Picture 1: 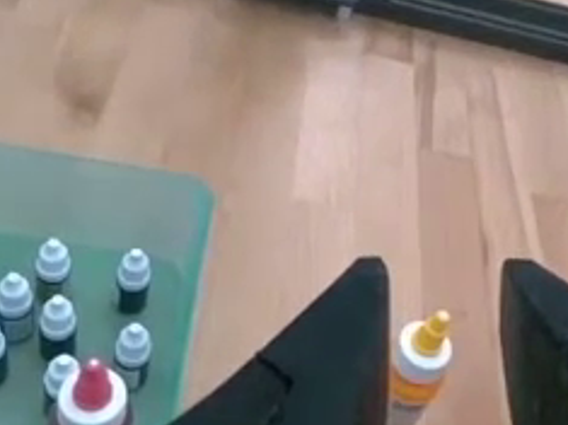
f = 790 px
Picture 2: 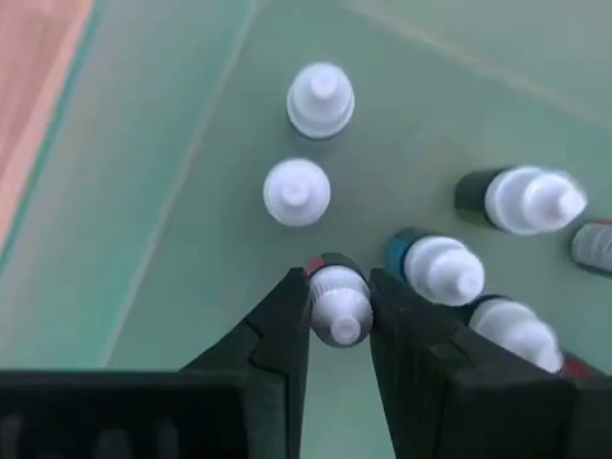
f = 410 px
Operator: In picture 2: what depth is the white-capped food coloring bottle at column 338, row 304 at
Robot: 9.1 centimetres.
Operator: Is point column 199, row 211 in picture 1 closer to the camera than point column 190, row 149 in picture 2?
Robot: No.
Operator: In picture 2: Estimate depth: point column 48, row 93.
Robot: 14.1 centimetres.
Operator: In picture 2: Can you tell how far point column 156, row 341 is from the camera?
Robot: 14.7 centimetres.
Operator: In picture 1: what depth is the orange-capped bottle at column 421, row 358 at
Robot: 37.6 centimetres.
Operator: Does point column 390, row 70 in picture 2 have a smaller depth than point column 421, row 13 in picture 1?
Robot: Yes.
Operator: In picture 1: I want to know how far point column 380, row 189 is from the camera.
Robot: 58.3 centimetres.
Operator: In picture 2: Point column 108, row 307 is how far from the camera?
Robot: 14.6 centimetres.
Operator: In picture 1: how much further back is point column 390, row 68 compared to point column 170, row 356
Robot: 22.6 centimetres.
